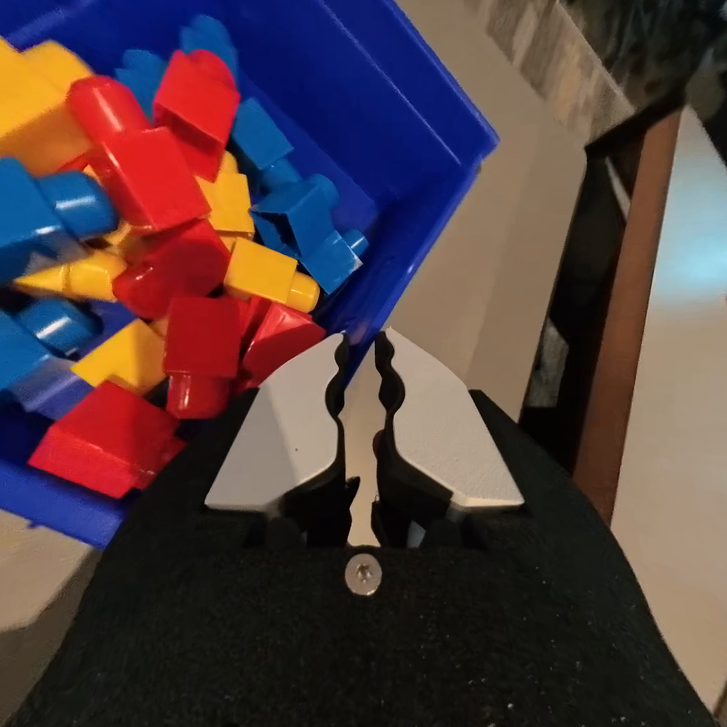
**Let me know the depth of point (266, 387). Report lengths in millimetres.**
The camera is 93 millimetres from point (266, 387).

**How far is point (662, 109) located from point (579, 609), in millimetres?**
Somewhere around 1004 millimetres.

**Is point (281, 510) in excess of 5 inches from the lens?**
nope

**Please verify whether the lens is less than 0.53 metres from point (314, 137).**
yep

